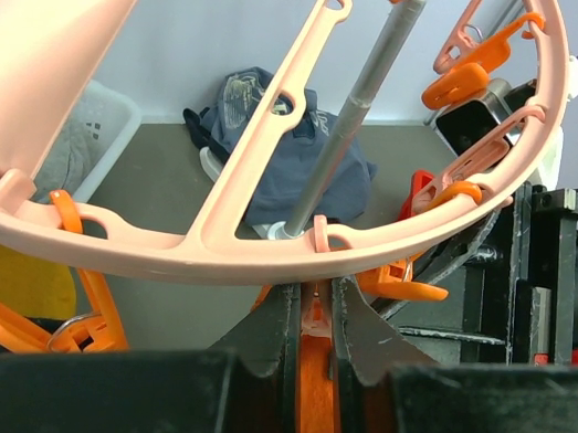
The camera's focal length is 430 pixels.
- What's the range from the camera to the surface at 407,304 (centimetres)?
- approximately 19.0 centimetres
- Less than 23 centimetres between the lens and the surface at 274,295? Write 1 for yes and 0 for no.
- 1
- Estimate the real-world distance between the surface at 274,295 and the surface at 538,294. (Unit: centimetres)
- approximately 13.2 centimetres
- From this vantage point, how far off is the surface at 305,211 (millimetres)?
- approximately 518 millimetres
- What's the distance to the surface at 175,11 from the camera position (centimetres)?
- approximately 57.9 centimetres
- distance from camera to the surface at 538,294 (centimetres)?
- approximately 18.1 centimetres
